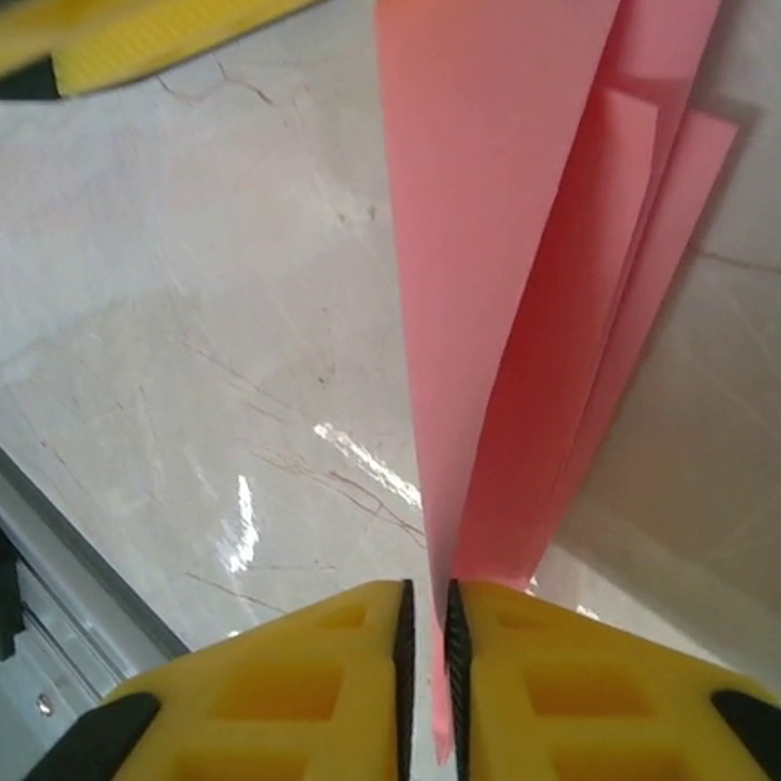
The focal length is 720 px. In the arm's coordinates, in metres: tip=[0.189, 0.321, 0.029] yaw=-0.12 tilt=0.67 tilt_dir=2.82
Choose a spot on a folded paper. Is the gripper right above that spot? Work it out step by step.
Folded paper: pixel (519, 235)
Where the gripper would land: (507, 547)
Offset right in the picture ≈ 0.000 m
Offset up in the picture ≈ 0.046 m
Picture right, in the arm's axes = (cos(yaw), sin(yaw)) = (cos(-0.12), sin(-0.12)) = (0.993, -0.120)
Picture up, in the arm's axes = (-sin(yaw), cos(yaw)) = (0.120, 0.993)
Move = offset right × picture right + offset up × picture up = 0.000 × (0.993, -0.120) + 0.046 × (0.120, 0.993) = (0.006, 0.046) m
New position = tip + move = (0.189, 0.321) + (0.006, 0.046) = (0.195, 0.367) m
Length of the move = √(0.006² + 0.046²) = 0.046 m
Lined up (within 0.02 m)? 0.046 ≥ 0.02, so no
